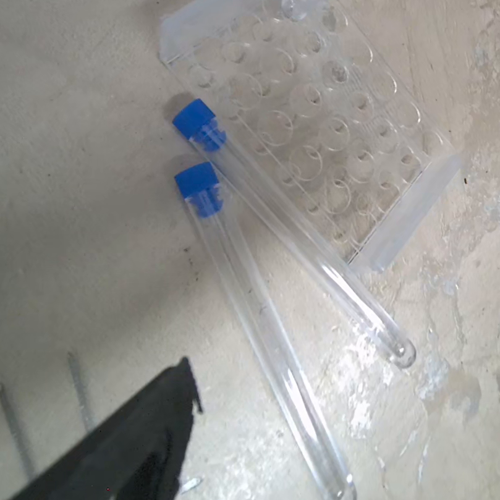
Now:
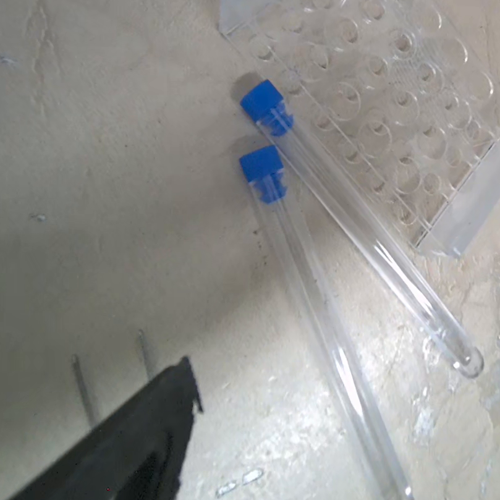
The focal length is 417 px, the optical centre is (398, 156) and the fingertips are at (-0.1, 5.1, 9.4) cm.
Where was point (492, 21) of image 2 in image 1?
[414, 39]
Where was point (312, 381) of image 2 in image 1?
[248, 387]
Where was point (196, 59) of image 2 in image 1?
[119, 87]
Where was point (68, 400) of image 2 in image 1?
out of view
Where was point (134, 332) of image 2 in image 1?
[63, 356]
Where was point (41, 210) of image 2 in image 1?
out of view
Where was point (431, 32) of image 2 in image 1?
[364, 65]
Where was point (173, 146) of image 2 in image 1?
[101, 170]
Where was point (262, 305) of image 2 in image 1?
[196, 319]
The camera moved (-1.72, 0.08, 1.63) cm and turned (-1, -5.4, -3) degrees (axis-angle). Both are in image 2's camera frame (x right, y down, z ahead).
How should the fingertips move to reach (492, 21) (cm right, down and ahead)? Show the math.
In image 1: (414, 39)
Lens distortion: small
Without the rotation = (414, 39) rotated by (1, 5.4, 3) degrees = (460, 32)
Disparity in x = 460 - 492 = -32 px
Pixels from centre = 460 - 398 = 62 px
Depth = (focal length * move right - pixels from centre * move ahead) / disparity = (417 * (-1.72) - 62 * 1.63) / (-32) = (-717.24 - 101.06) / (-32) = -818.3 / (-32) = 25.6 cm
Right of the camera: about 5.8 cm
Down from the camera: about -7.8 cm
From the fingertips = (right, down, depth) - fingertips = (5.8, -7.8, 25.6) - (-0.1, 5.1, 9.4) = (5.9, -12.9, 16.2) cm
If I closed now, would that point be between the fingertips? no
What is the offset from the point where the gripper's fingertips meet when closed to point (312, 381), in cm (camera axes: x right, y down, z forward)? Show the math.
In image 1: (248, 387)
Lens distortion: small
Without the rotation = (248, 387) rotated by (1, 5.4, 3) degrees = (281, 364)
Disparity in x = 281 - 312 = -31 px
Pixels from centre = 281 - 398 = -117 px
Depth = (focal length * move right - pixels from centre * move ahead) / disparity = (417 * (-1.72) - (-117) * 1.63) / (-31) = (-717.24 - (-190.71)) / (-31) = -526.53 / (-31) = 17.0 cm
Right of the camera: about -3.5 cm
Down from the camera: about 8.6 cm
From the fingertips = (right, down, depth) - fingertips = (-3.5, 8.6, 17.0) - (-0.1, 5.1, 9.4) = (-3.4, 3.5, 7.6) cm
If I closed now, would that point be between the fingertips? no
